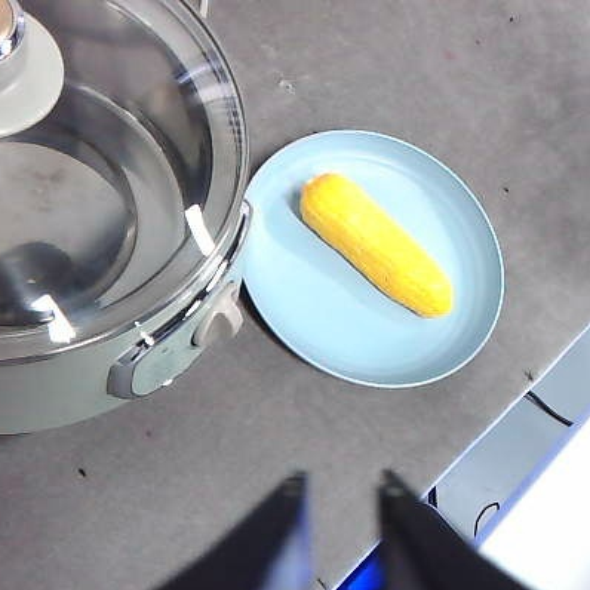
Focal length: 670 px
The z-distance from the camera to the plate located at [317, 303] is 47.0 cm.
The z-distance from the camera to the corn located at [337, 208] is 45.7 cm.
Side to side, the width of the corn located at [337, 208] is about 4.1 cm.
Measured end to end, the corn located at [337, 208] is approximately 13.3 cm.
